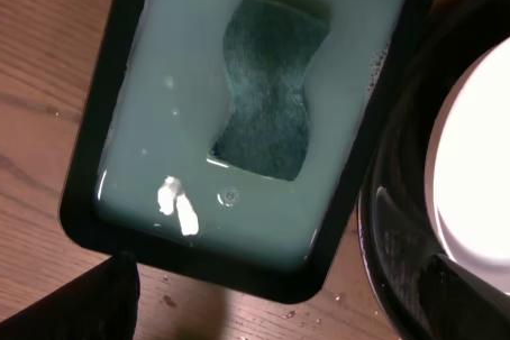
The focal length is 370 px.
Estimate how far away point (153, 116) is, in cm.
26.8
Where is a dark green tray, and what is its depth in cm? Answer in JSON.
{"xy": [98, 155], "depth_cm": 26.7}
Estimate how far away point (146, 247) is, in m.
0.28
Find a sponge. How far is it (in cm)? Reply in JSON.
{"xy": [269, 88], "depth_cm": 24.6}
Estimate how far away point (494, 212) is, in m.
0.29
